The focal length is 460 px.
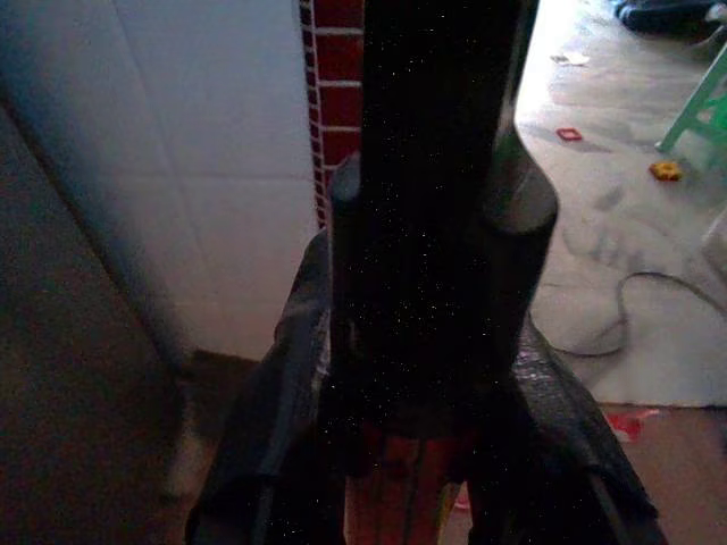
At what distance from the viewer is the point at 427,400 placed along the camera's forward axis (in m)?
0.06

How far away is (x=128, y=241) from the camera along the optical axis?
660mm

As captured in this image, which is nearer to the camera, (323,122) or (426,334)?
(426,334)

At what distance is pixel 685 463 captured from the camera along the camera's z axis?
82.3 cm

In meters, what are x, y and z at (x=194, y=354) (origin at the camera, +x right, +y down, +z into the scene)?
(-0.314, 0.152, 0.847)

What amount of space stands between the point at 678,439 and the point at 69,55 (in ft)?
3.59

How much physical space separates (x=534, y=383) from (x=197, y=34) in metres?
0.49

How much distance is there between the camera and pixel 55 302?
1.601 ft

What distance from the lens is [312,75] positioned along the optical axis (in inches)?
17.97

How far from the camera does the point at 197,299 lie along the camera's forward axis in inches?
29.07

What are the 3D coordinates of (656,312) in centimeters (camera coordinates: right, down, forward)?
(64.9, 9.3, 103.6)

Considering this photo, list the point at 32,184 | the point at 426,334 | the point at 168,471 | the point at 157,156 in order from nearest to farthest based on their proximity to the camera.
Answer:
1. the point at 426,334
2. the point at 32,184
3. the point at 157,156
4. the point at 168,471

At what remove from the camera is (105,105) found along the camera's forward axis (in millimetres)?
513

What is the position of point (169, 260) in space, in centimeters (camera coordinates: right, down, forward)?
(-28.8, -1.6, 67.9)

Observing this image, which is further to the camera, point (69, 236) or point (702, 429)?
point (702, 429)

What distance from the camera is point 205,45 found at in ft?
1.49

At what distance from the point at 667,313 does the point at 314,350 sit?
1.19m

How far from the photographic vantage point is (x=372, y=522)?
0.279 feet

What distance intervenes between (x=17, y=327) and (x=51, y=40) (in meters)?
0.29

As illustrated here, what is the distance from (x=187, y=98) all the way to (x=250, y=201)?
14.0cm

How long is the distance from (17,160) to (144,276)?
0.30 m

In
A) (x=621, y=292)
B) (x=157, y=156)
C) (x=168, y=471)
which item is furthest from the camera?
(x=621, y=292)

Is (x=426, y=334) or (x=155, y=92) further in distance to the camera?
(x=155, y=92)
